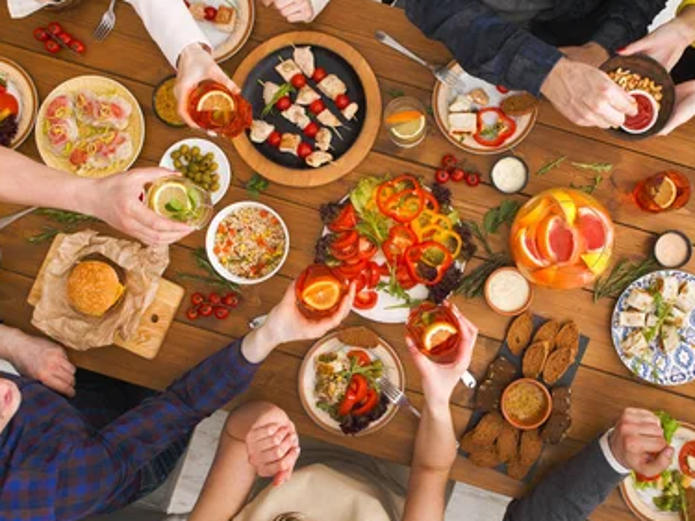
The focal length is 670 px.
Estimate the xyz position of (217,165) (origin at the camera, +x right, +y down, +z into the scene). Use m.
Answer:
(-0.35, -0.26, 1.91)

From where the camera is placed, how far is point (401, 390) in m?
1.84

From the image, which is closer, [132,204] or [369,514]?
[132,204]

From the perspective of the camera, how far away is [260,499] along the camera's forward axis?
1932mm

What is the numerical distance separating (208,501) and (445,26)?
4.74ft

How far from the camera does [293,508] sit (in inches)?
75.8

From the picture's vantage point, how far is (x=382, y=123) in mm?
1887

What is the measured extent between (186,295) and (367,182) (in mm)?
594

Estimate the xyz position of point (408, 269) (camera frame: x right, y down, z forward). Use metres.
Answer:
(0.16, 0.02, 1.78)

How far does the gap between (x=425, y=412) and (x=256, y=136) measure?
88 cm

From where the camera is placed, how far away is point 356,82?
6.28ft

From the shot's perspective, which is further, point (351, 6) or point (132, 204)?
point (351, 6)

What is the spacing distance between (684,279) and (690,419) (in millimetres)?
392

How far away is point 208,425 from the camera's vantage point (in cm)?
301

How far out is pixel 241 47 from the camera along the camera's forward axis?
6.41ft

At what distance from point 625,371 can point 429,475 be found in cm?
61

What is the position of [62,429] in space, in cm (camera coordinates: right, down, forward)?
(-76, 46, 193)

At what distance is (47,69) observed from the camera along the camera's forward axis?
2.00 meters

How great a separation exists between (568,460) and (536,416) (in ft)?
0.49

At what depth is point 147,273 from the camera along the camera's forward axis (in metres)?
1.89

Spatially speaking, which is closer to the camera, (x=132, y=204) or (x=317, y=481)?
(x=132, y=204)
